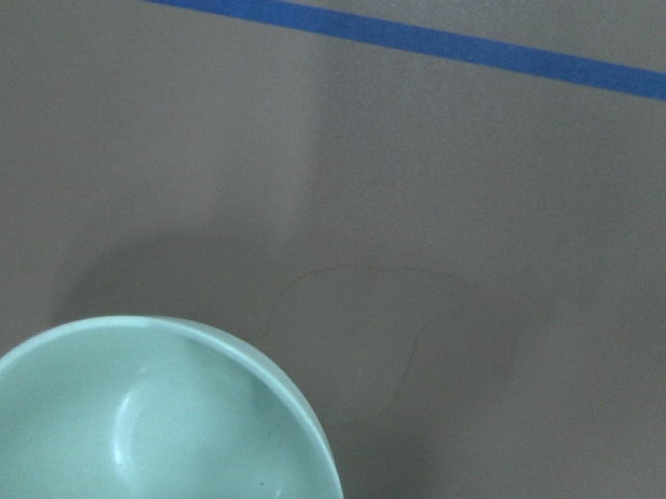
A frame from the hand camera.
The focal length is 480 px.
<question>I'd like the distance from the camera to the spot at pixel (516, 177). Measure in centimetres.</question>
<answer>about 19.1 cm</answer>
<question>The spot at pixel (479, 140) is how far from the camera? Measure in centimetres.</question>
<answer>about 19.1 cm</answer>
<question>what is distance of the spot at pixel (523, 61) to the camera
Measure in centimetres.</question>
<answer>about 18.9 cm</answer>
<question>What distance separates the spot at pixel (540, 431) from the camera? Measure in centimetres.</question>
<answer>about 19.6 cm</answer>
